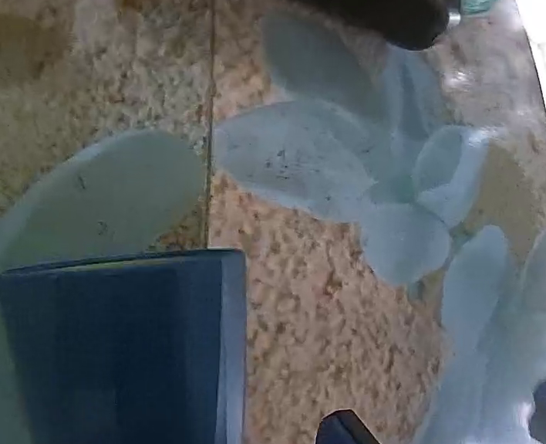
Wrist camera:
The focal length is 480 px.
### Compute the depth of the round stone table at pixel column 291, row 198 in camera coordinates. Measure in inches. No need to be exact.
It's 9 inches away.

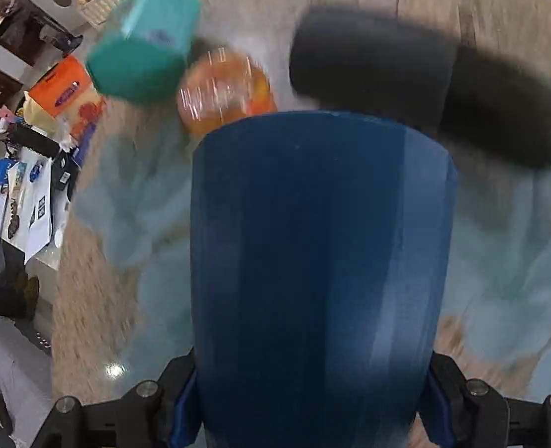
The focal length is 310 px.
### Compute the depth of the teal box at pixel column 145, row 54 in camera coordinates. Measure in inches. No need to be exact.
It's 9 inches away.

